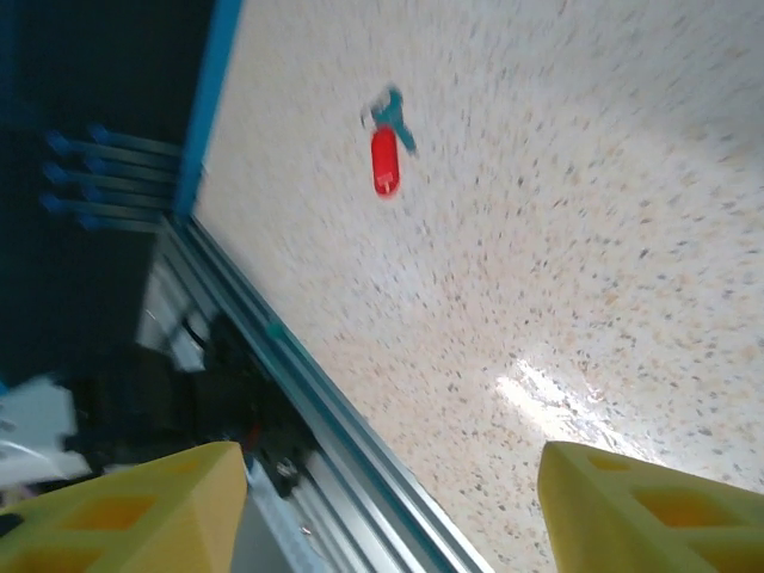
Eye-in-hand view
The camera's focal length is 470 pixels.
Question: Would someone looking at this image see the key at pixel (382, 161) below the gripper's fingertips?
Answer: no

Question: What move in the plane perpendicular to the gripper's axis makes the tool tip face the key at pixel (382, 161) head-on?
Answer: left: 0.3 cm, up: 1.0 cm

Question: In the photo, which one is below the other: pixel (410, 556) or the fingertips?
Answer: pixel (410, 556)

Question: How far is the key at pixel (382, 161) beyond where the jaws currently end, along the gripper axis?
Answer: 26.0 cm

